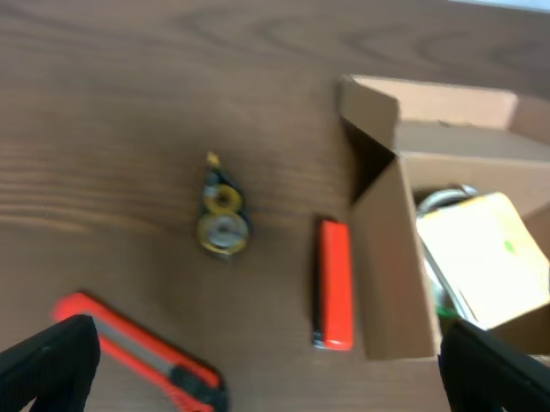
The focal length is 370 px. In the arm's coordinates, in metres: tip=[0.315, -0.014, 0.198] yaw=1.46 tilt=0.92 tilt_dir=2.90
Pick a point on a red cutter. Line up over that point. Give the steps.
Red cutter: pixel (191, 383)
Spot straight below the gripper: (221, 369)
Offset right in the picture ≈ -0.020 m
Offset up in the picture ≈ -0.009 m
Picture right, in the arm's axes = (cos(yaw), sin(yaw)) = (cos(1.46), sin(1.46)) = (0.111, 0.994)
Picture up, in the arm's axes = (-sin(yaw), cos(yaw)) = (-0.994, 0.111)
Move = offset right × picture right + offset up × picture up = -0.020 × (0.111, 0.994) + (-0.009) × (-0.994, 0.111) = (0.007, -0.021) m
Goal = tip + move = (0.315, -0.014) + (0.007, -0.021) = (0.322, -0.035) m
Length of the move = √(0.007² + (-0.021)²) = 0.022 m
Lined up before moving (within 0.02 m)? 0.022 ≥ 0.02, so no
